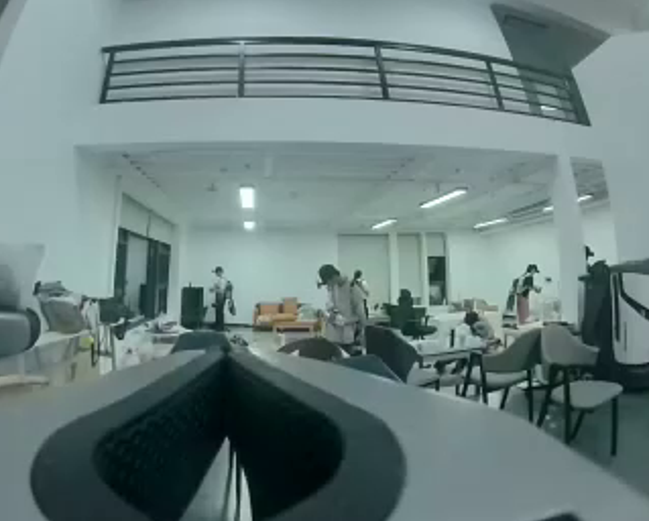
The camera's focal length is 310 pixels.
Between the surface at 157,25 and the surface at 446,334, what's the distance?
540.0 cm.
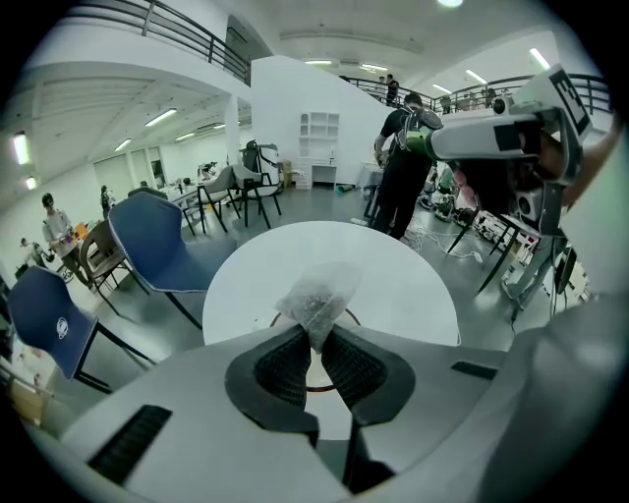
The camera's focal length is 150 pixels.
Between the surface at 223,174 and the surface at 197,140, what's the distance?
790.5 cm.
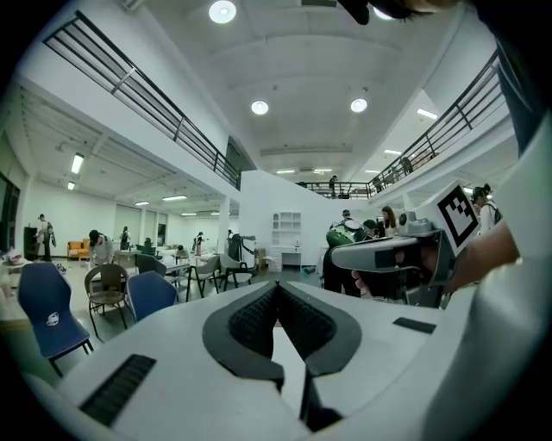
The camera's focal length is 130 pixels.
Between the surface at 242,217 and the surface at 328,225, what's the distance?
343.8 cm.
